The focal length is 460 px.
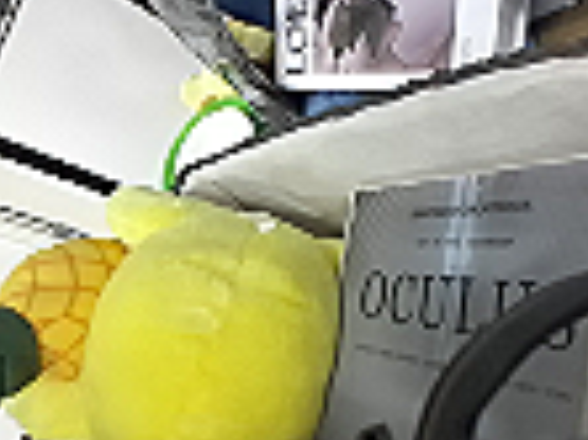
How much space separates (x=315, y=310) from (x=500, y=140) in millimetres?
111

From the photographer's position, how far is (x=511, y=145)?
0.185 meters

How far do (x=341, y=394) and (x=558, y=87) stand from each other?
0.156m

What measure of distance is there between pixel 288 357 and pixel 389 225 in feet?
0.260

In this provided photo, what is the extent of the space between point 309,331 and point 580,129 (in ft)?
0.455

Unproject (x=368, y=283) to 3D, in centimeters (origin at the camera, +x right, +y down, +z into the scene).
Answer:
(3.6, 3.1, 22.3)

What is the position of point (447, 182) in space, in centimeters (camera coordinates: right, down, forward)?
(7.0, -1.7, 20.8)

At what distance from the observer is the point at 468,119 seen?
18.8 cm

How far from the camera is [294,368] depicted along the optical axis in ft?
0.678

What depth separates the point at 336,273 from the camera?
23.6 cm

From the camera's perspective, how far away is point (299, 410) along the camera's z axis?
207mm

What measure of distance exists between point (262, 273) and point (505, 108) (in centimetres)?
12.3

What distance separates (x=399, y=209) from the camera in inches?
8.81

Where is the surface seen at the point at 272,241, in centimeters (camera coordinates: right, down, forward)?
(-1.0, 1.0, 22.3)

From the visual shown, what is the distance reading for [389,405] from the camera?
0.624 ft

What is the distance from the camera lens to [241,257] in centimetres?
21.2

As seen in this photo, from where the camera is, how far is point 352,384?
20.8 centimetres
